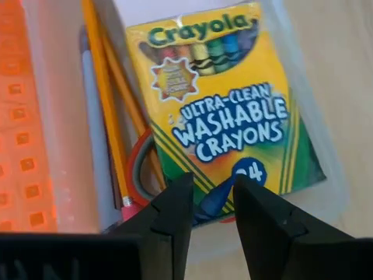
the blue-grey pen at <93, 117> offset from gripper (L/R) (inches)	left 2.7
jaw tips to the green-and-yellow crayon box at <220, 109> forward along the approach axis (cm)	1.6
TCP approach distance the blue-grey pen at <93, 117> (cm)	5.2
